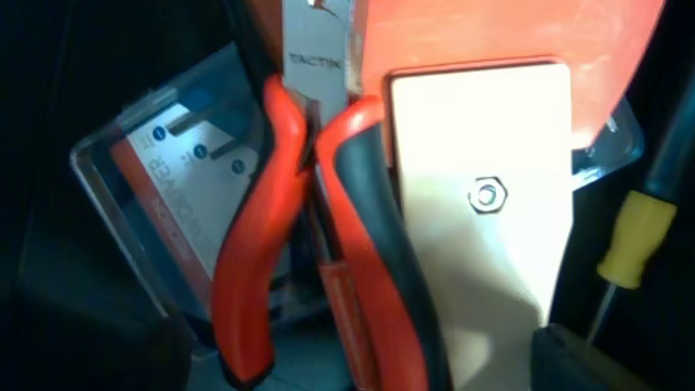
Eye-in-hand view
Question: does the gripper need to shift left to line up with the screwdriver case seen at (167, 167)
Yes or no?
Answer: yes

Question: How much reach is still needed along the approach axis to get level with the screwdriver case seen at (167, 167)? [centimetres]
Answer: 5.6 cm

